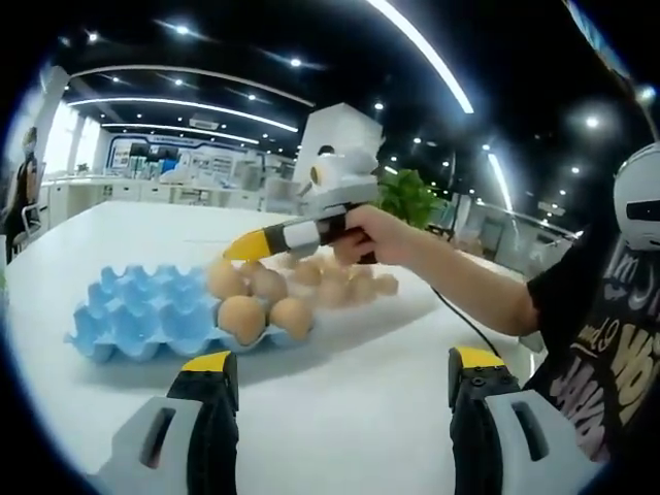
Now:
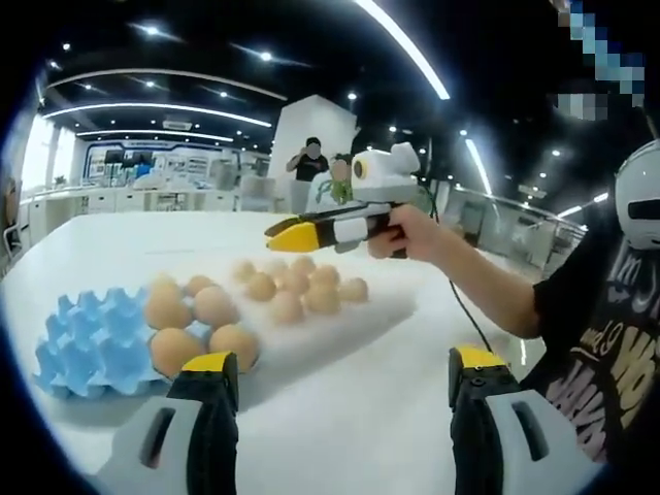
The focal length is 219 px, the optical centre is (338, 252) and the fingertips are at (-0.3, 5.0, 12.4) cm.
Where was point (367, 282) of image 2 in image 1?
[397, 281]
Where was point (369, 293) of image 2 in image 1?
[397, 291]
